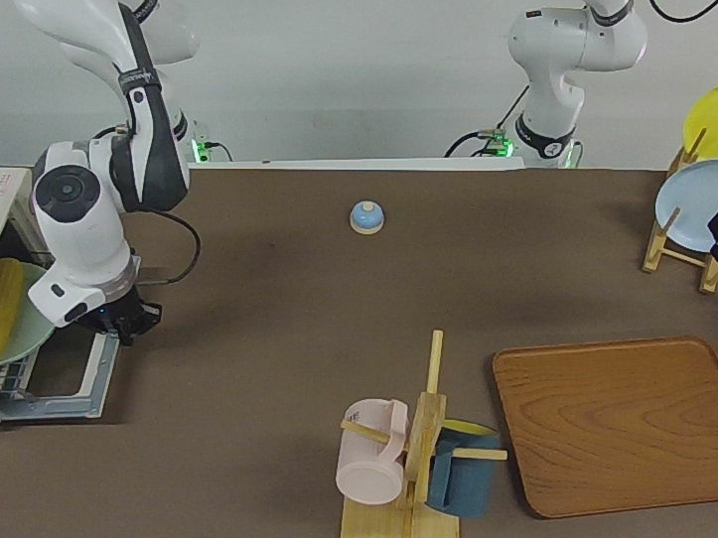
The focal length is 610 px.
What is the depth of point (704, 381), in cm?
97.4
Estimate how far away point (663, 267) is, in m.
1.10
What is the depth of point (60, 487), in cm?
86.5
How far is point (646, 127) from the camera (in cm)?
199.7
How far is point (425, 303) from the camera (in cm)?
106.0
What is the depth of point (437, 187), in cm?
122.2
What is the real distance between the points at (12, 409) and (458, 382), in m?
0.67
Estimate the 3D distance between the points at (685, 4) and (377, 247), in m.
1.23
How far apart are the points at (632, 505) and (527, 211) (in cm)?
56.2
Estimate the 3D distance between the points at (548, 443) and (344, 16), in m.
1.24
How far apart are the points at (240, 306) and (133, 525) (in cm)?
37.8
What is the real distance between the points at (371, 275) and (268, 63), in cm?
93.5
